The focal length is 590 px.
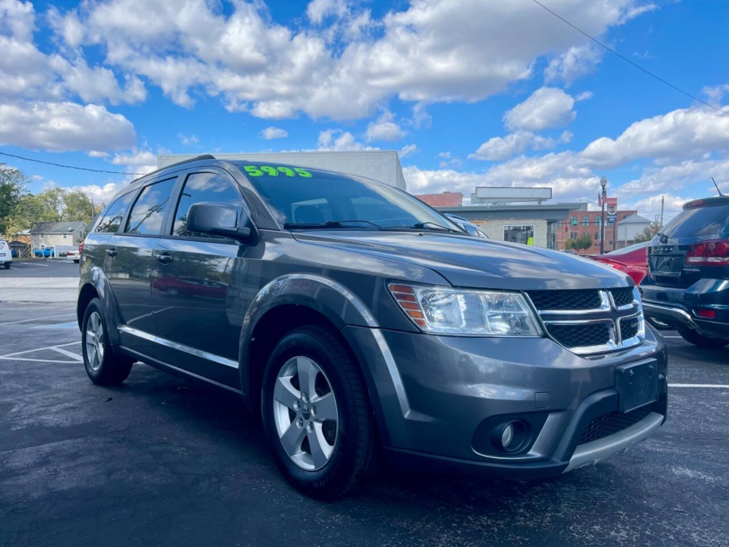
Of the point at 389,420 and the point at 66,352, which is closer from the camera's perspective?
the point at 389,420

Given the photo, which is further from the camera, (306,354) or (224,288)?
(224,288)

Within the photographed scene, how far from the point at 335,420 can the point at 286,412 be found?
1.36 ft

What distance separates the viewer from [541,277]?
8.25ft

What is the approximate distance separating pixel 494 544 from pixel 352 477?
0.64 meters

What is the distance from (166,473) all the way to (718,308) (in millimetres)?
4964

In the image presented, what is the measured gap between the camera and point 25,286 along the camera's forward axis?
71.5ft

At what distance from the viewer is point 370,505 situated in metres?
2.76

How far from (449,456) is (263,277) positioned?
4.43ft

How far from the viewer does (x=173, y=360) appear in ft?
12.8

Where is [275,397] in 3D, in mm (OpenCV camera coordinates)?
(-448, 629, 2967)

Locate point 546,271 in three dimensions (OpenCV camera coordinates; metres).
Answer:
(0.80, -0.01, 2.59)

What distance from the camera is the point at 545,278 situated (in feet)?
8.25

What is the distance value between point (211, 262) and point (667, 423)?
322 centimetres

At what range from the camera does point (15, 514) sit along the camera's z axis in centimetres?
270

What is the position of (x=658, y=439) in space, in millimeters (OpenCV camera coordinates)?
(1852, 1045, 3695)

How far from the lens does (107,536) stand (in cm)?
248

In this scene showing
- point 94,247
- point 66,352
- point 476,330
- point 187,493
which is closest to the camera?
point 476,330

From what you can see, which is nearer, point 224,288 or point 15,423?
point 224,288

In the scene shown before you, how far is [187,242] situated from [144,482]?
1.47m

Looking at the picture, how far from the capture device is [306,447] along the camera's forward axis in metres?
2.91

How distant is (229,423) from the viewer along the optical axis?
4.08 meters

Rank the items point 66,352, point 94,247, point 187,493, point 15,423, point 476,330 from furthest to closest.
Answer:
1. point 66,352
2. point 94,247
3. point 15,423
4. point 187,493
5. point 476,330
